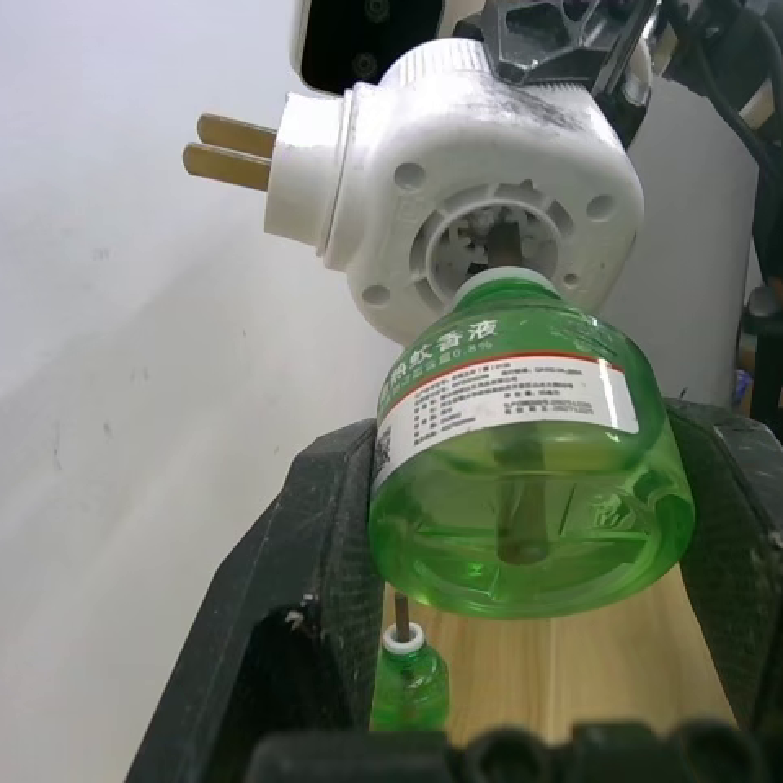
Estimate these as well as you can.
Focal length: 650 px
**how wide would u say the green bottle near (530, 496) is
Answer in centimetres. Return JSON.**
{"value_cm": 3.8}

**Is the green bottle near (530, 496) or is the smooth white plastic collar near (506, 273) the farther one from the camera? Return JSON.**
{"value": "smooth white plastic collar"}

